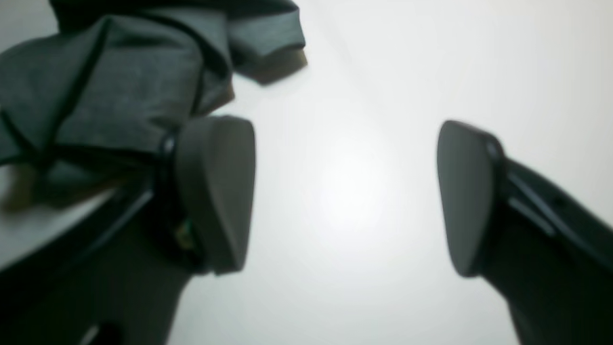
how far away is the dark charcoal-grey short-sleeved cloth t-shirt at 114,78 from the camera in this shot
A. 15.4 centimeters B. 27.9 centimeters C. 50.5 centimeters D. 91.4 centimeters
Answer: B
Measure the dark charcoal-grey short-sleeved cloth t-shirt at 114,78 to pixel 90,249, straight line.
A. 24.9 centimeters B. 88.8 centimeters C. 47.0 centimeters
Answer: A
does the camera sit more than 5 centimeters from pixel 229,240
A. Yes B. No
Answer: A
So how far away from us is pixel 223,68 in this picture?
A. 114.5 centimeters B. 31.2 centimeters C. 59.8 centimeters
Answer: B
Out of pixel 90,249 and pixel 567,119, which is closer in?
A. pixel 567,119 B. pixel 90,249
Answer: B
